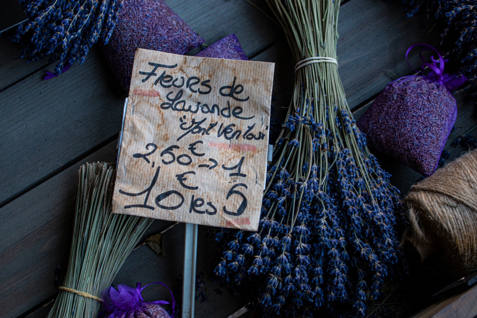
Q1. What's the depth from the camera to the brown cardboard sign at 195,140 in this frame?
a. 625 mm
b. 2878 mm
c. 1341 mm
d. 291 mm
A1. d. 291 mm

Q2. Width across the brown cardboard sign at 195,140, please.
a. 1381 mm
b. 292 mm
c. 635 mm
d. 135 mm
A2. d. 135 mm

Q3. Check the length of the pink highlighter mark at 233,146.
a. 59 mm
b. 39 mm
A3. b. 39 mm

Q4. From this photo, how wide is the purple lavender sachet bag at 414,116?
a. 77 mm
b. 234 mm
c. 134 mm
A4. a. 77 mm

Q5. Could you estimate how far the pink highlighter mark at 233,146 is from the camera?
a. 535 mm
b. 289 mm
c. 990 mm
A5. b. 289 mm

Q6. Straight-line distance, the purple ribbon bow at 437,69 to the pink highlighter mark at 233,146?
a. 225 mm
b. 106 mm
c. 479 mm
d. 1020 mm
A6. a. 225 mm

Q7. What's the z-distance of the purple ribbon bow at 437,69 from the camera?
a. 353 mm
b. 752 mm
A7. a. 353 mm

